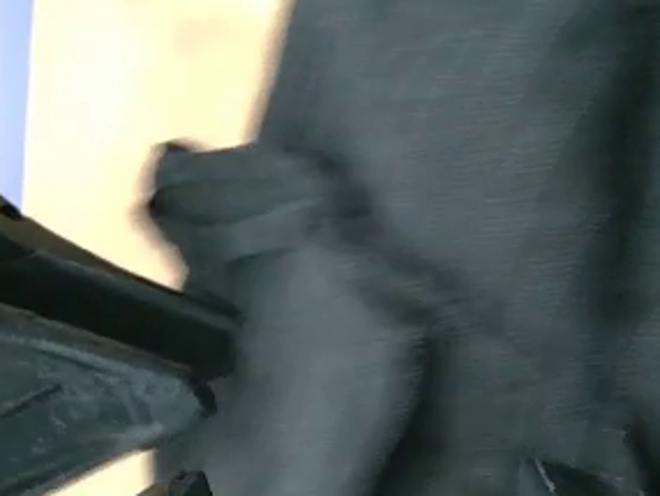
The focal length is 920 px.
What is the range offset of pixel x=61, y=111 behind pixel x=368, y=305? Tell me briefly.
Pixel x=61, y=111 sits deeper in the scene than pixel x=368, y=305, by 16.8 inches.
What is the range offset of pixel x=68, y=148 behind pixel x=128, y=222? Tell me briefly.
Pixel x=68, y=148 sits deeper in the scene than pixel x=128, y=222, by 5.1 inches.
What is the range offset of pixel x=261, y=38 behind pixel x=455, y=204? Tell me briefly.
Pixel x=261, y=38 sits deeper in the scene than pixel x=455, y=204, by 5.7 inches.
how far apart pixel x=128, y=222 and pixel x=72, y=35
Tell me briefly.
As the crow flies, pixel x=128, y=222 to pixel x=72, y=35 is 6.8 inches.
